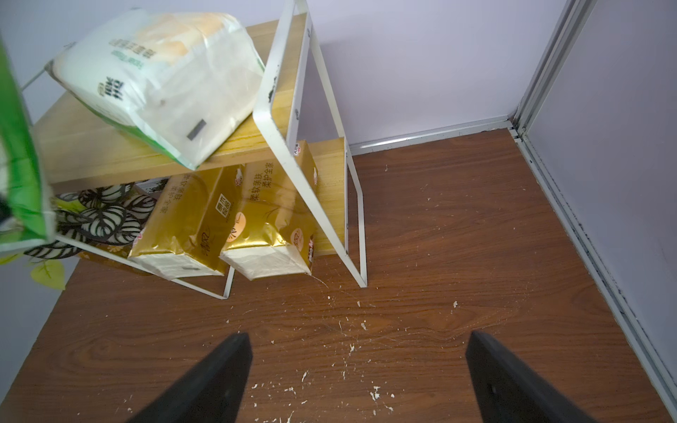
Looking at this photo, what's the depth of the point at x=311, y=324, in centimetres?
43.5 centimetres
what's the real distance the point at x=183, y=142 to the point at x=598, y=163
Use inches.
23.9 inches
